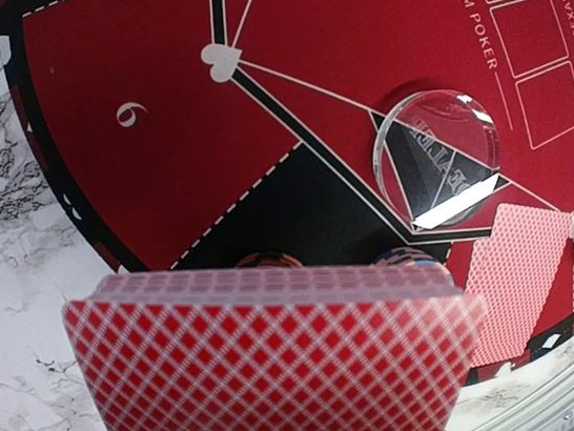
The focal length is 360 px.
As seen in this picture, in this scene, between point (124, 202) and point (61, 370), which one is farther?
point (61, 370)

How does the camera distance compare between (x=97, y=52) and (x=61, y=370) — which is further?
(x=61, y=370)

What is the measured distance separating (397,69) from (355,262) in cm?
8.7

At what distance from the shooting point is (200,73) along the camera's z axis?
13.1 cm

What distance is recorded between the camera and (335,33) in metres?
0.129

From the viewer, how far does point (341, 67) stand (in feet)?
0.439

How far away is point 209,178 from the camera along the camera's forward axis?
0.144 meters

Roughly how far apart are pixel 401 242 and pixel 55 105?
0.553 feet

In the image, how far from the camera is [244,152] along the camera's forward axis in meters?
0.142

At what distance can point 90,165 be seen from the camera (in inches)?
5.44

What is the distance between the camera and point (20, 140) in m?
0.132

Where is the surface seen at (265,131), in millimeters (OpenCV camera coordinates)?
(-9, -34, 140)

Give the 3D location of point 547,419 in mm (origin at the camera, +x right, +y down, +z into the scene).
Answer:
(248, 188, 234)

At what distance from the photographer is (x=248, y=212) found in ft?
0.491

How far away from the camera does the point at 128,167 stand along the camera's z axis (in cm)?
14.0

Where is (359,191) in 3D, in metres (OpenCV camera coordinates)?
(0.031, -0.010, 0.150)

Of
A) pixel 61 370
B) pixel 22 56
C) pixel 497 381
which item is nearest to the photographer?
pixel 22 56

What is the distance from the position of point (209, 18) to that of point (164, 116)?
4.4 cm

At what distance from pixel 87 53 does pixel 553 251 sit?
26.0cm

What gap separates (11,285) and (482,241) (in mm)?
255

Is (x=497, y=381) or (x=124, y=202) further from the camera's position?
(x=497, y=381)

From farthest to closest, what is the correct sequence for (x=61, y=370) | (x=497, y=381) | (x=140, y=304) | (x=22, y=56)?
(x=497, y=381)
(x=61, y=370)
(x=22, y=56)
(x=140, y=304)

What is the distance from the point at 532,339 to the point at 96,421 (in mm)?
299
